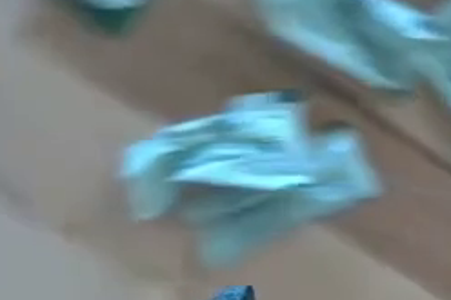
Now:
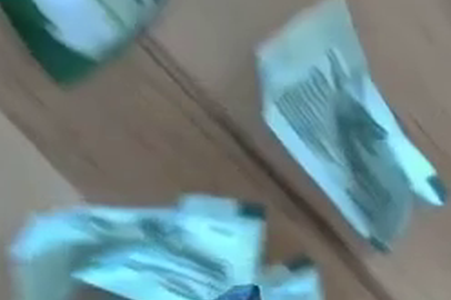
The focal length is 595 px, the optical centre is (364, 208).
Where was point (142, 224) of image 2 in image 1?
[209, 127]
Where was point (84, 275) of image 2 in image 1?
[179, 175]
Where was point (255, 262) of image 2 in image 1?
[303, 132]
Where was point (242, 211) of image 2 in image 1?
[283, 98]
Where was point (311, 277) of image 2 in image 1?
[350, 136]
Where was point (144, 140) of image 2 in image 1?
[190, 64]
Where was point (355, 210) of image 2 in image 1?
[367, 73]
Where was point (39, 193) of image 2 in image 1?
[124, 127]
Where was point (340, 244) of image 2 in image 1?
[363, 106]
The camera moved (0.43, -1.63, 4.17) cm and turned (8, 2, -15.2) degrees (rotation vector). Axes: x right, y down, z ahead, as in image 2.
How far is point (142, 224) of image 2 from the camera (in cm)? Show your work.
Same point in image 1: (209, 127)
Lens distortion: small
Corrected for the turn = (209, 127) rotated by (-8, -2, 15.2) degrees = (205, 169)
Parallax in x = 205 - 142 = 63 px
Pixels from centre = 205 - 364 = -159 px
Depth = (focal length * move right - pixels from centre * move ahead) / parallax = (595 * 0.43 - (-159) * 4.17) / 63 = (255.85 - (-663.03)) / 63 = 918.88 / 63 = 14.6 cm
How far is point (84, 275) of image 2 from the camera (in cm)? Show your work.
Same point in image 1: (179, 175)
Lens distortion: small
Corrected for the turn = (179, 175) rotated by (-8, -2, 15.2) degrees = (161, 207)
Parallax in x = 161 - 84 = 77 px
Pixels from centre = 161 - 364 = -203 px
Depth = (focal length * move right - pixels from centre * move ahead) / parallax = (595 * 0.43 - (-203) * 4.17) / 77 = (255.85 - (-846.51)) / 77 = 1102.36 / 77 = 14.3 cm
